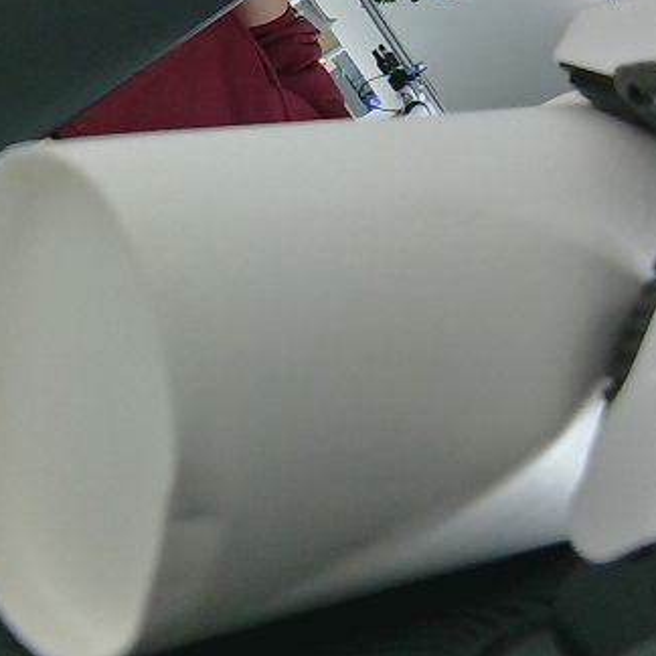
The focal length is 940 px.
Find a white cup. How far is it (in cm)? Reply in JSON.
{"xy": [266, 373], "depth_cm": 8.9}
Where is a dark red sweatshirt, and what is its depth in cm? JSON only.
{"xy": [233, 75], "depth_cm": 132.7}
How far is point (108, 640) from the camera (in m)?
0.094
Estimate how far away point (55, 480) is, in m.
0.101
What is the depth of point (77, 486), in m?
0.098
